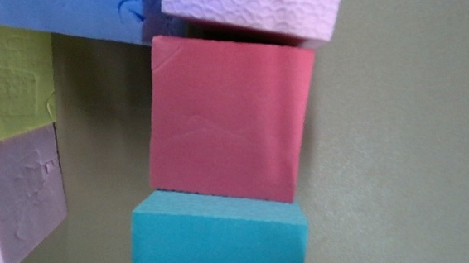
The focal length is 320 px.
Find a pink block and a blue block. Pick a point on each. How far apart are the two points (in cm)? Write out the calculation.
Pink block: pixel (229, 100), depth ≈ 11.5 cm
Blue block: pixel (219, 261), depth ≈ 10.5 cm
Difference in the image plane ≈ 5.4 cm
Depth difference = 11.5 − 10.5 = 1.0 cm
Straight-line distance = √(difference in the image plane² + depth difference²) = √(5.4² + 1.0²) = 5.5 cm
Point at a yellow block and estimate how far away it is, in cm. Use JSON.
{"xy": [14, 57], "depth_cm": 14.7}
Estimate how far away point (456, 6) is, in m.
0.16
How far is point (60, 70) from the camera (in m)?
0.18
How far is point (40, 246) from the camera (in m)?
0.21
